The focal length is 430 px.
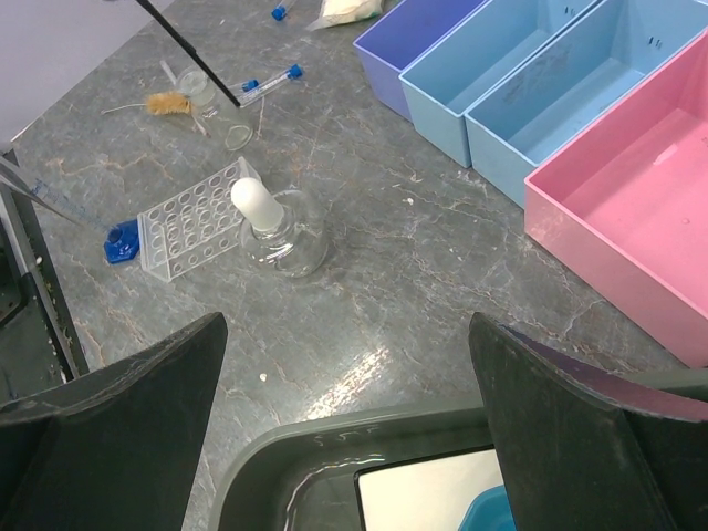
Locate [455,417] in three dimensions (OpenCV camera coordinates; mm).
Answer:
(63, 92, 263)

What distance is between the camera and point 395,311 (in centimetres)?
35.7

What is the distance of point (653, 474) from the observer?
60 millimetres

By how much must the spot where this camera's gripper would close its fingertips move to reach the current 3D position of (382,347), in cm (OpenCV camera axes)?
(2.6, 4.4, 19.8)

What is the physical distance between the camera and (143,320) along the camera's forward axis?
44.2cm

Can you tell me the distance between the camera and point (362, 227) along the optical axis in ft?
1.316

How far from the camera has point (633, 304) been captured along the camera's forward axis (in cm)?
27.7

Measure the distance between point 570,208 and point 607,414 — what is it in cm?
30.5

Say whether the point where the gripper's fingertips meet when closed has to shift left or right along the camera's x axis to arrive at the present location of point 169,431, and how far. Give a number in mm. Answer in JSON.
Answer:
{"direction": "left", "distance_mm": 43}

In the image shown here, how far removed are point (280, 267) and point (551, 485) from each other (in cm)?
32.1

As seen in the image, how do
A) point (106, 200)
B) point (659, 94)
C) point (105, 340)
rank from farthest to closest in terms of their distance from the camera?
point (106, 200)
point (105, 340)
point (659, 94)

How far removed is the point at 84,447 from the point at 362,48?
0.400 m

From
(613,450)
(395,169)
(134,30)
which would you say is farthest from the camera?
(134,30)

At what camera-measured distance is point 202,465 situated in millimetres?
356

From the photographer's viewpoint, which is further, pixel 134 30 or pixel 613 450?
pixel 134 30

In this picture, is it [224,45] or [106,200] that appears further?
[224,45]

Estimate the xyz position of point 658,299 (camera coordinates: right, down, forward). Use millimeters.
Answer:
(177, 19, 246)

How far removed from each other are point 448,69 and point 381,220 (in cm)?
14.9

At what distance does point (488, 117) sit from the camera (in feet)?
1.118

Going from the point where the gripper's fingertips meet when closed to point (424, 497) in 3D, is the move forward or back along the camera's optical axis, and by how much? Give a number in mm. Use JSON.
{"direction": "forward", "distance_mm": 109}

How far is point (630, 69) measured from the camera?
1.221 ft

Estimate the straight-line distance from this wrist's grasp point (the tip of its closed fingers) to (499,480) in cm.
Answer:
17.1

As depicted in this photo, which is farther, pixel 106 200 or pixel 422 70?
pixel 106 200

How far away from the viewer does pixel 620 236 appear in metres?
0.318

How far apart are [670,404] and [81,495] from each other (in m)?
0.100

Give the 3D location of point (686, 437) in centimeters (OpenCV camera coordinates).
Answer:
(4.2, 2.2, 5.4)

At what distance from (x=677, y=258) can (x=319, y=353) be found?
0.275 m
